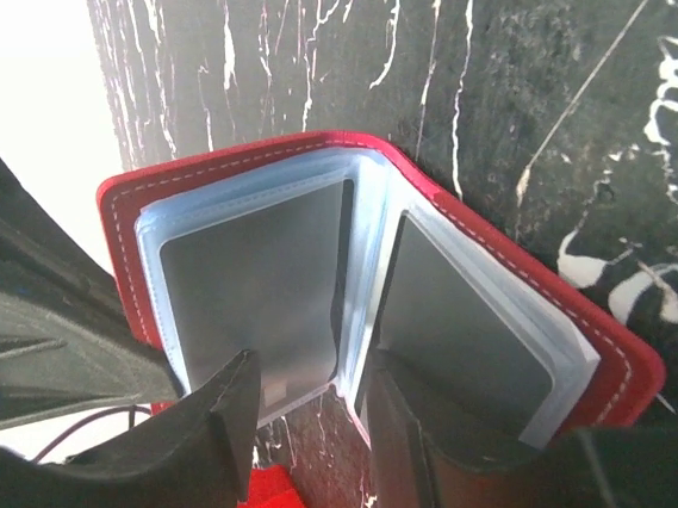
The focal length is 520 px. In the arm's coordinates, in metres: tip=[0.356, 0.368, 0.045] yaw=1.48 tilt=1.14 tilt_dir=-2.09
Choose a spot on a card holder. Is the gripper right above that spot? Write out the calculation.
Card holder: pixel (298, 253)
Where the gripper would land: (389, 334)
Error right in the image ≈ -0.006 m
Error up in the image ≈ 0.030 m
Image right, in the arm's axes = (cos(yaw), sin(yaw)) = (cos(1.48), sin(1.48)) = (0.091, 0.996)
Image up, in the arm's axes = (-sin(yaw), cos(yaw)) = (-0.996, 0.091)
Move = error right × image right + error up × image up = -0.006 × (0.091, 0.996) + 0.030 × (-0.996, 0.091) = (-0.030, -0.003) m
Goal = tip + move = (0.356, 0.368) + (-0.030, -0.003) = (0.326, 0.365) m
Length of the move = √((-0.030)² + (-0.003)²) = 0.030 m
Lined up (within 0.02 m)? 0.030 ≥ 0.02, so no
